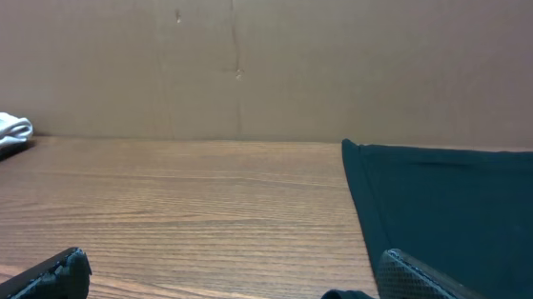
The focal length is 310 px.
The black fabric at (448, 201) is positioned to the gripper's right.
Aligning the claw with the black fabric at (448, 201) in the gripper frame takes 288 mm to the right and 160 mm down.
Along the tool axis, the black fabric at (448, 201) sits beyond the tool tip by 277 mm.
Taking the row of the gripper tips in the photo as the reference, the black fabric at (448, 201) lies above it.
